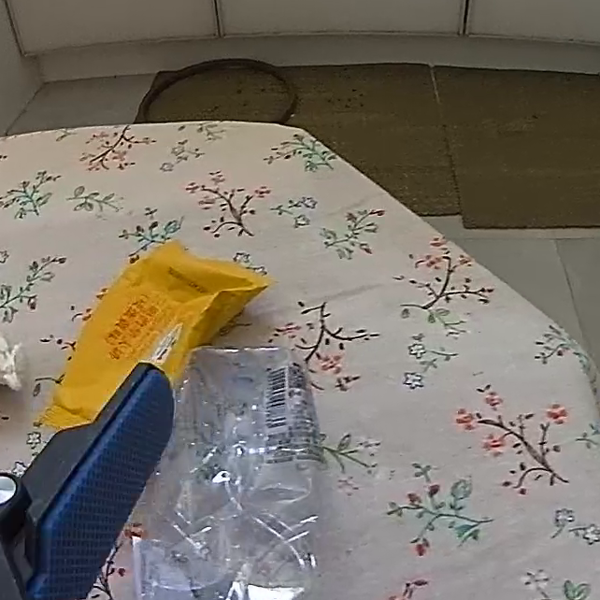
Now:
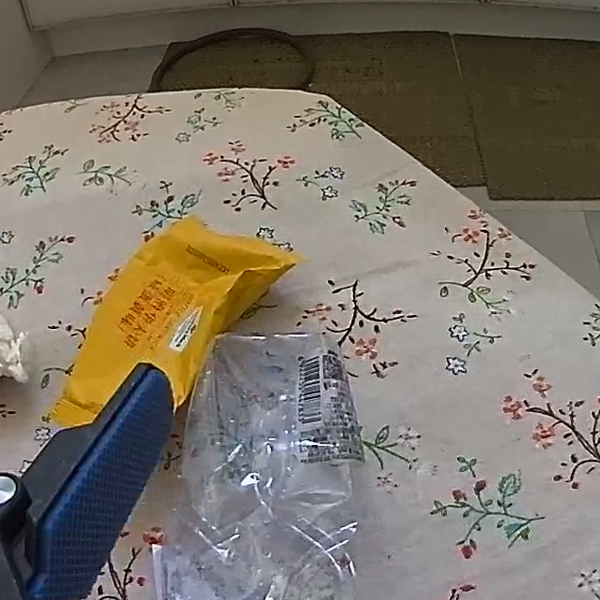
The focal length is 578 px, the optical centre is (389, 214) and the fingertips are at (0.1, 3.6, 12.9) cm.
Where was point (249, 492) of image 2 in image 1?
[220, 489]
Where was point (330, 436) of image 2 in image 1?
[293, 440]
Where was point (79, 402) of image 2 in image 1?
[69, 408]
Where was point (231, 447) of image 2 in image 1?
[206, 450]
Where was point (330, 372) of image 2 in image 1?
[294, 382]
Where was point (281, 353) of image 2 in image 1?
[251, 365]
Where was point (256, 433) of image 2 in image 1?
[229, 438]
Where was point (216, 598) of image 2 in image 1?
[188, 584]
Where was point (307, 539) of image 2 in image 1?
[271, 531]
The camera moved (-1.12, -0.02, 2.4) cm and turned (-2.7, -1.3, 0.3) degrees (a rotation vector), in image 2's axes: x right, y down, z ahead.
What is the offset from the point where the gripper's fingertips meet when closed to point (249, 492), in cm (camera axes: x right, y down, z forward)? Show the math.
In image 1: (220, 489)
Lens distortion: too large to triangulate
Depth ≈ 18.3 cm
Right of the camera ≈ -5.0 cm
Down from the camera ≈ 9.8 cm
From the fingertips = (right, down, depth) - fingertips = (-5.0, 9.8, 18.3) - (0.1, 3.6, 12.9) = (-5.1, 6.2, 5.4) cm
If I closed now, would that point be between the fingertips? no
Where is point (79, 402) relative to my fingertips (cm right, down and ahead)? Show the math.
In image 1: (69, 408)
Lens distortion: too large to triangulate
Depth ≈ 20.9 cm
Right of the camera ≈ -13.0 cm
Down from the camera ≈ 7.9 cm
From the fingertips = (right, down, depth) - fingertips = (-13.0, 7.9, 20.9) - (0.1, 3.6, 12.9) = (-13.1, 4.3, 8.0) cm
If I closed now, would that point be between the fingertips? no
